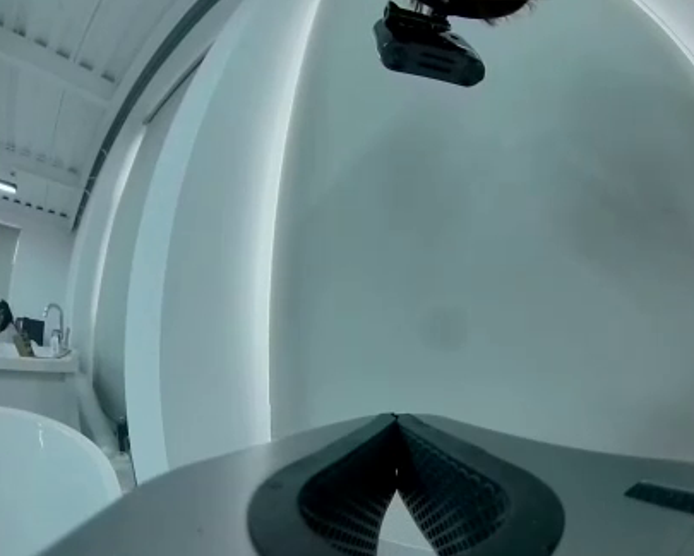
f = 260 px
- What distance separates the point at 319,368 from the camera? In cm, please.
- Measured from the camera, the point at 319,368 is 36.7 cm away.
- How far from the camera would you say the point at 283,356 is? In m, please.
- The point at 283,356 has a depth from the camera of 0.410 m.
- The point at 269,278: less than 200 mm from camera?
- No
